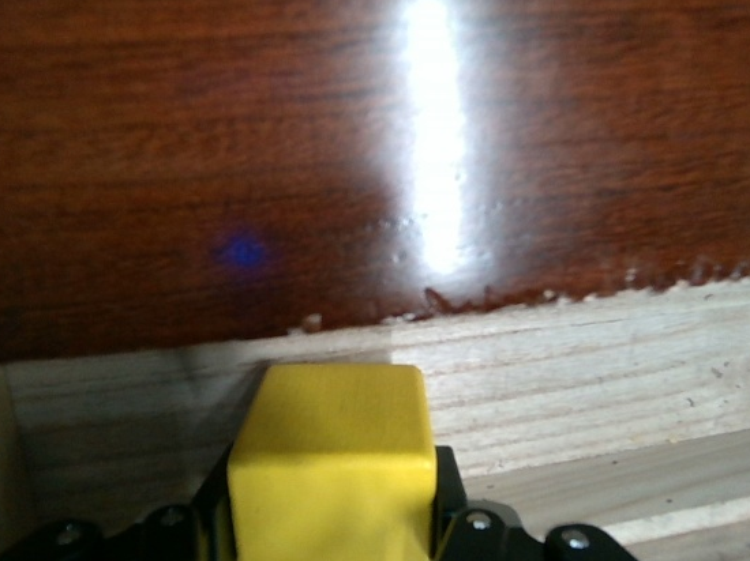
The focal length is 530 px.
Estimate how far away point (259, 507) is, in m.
0.121
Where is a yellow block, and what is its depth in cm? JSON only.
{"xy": [334, 454], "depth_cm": 12.2}
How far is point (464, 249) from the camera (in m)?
0.091
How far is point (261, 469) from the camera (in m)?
0.119
